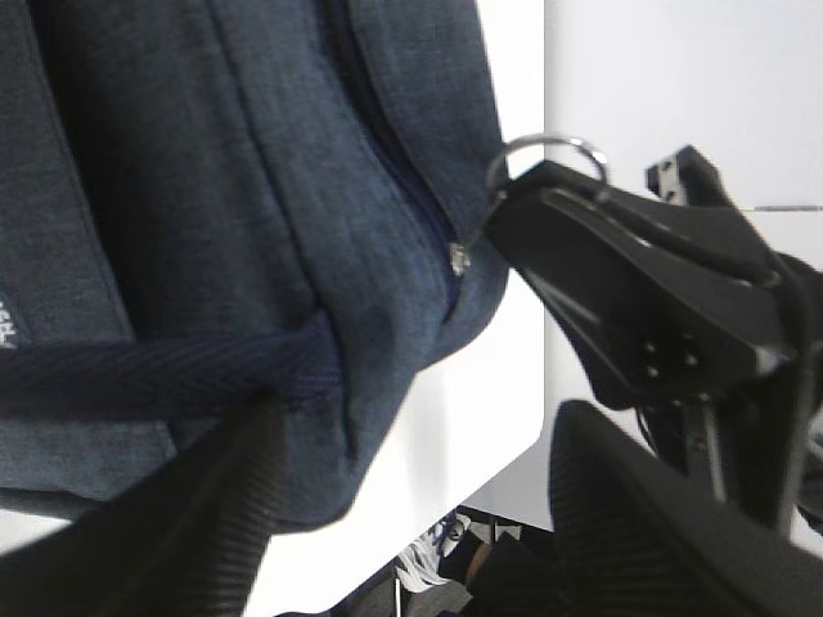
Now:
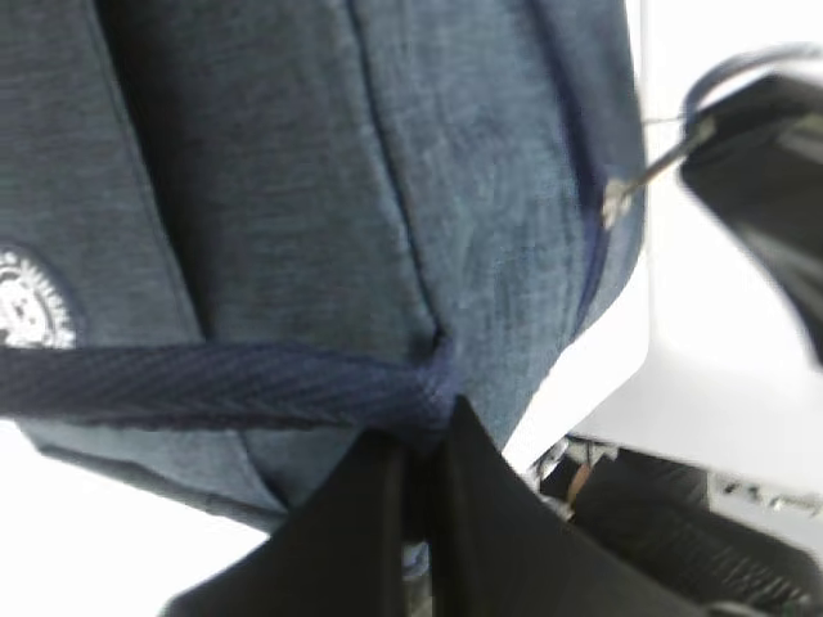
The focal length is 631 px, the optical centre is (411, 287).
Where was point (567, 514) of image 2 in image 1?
[465, 599]
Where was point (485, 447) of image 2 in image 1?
on the gripper
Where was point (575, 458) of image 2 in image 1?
[476, 536]
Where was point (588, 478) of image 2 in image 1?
[486, 559]
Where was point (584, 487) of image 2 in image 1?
[481, 569]
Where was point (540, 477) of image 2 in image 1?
[441, 556]
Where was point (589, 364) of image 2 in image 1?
[486, 436]
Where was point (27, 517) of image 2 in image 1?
out of view
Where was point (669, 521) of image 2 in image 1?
[564, 600]
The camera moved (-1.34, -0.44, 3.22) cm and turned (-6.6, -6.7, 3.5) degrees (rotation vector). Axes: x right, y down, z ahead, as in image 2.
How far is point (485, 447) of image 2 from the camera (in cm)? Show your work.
Same point in image 1: it moves with the camera, so can't triangulate
Depth by eye ≈ 9.6 cm
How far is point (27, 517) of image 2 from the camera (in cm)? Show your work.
Same point in image 1: out of view, so can't triangulate
Depth by eye ≈ 22.8 cm
